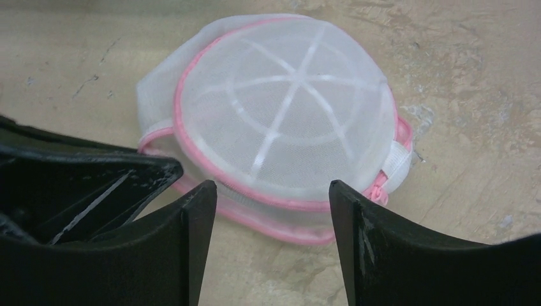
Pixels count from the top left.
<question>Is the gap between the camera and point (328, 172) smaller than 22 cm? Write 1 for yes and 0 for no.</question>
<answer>1</answer>
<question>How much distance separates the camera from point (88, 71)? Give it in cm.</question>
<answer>about 24.3 cm</answer>
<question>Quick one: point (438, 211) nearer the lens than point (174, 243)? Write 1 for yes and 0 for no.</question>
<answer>0</answer>
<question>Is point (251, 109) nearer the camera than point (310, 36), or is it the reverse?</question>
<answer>point (251, 109)</answer>
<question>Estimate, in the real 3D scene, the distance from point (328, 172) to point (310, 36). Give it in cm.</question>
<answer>about 9.8 cm</answer>
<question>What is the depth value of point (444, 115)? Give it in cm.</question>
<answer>about 25.3 cm</answer>
